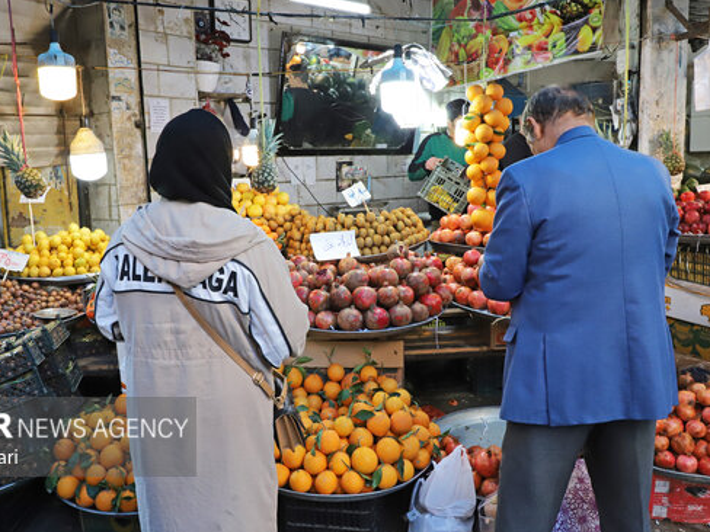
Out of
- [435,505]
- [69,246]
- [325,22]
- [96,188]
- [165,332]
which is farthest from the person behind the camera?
[325,22]

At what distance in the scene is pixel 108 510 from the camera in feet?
8.12

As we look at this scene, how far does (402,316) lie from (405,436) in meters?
0.63

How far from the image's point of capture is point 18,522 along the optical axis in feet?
9.35

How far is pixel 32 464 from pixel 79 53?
15.8 ft

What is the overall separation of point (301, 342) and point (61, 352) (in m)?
1.85

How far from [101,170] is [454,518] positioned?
13.4ft

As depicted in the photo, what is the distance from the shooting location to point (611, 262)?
1837mm

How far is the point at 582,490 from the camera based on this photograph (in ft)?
8.25

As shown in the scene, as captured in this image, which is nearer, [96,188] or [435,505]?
[435,505]

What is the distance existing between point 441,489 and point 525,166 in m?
1.41

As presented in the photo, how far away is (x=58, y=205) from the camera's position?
6030mm

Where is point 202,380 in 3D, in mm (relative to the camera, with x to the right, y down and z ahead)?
(-454, 341, 1693)

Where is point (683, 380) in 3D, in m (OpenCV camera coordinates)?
(1.81, 0.63, 3.29)

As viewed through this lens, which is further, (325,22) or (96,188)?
(325,22)

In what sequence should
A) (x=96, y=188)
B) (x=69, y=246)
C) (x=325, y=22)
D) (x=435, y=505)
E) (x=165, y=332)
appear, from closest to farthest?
(x=165, y=332) < (x=435, y=505) < (x=69, y=246) < (x=96, y=188) < (x=325, y=22)

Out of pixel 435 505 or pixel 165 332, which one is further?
pixel 435 505

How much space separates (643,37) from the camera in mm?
5730

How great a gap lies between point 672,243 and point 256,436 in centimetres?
166

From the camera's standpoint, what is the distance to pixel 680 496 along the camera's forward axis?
2.96m

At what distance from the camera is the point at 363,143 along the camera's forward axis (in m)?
8.49

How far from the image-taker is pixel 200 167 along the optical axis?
1.64 m

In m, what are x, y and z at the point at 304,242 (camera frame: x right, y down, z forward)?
(-0.45, -0.21, 5.07)
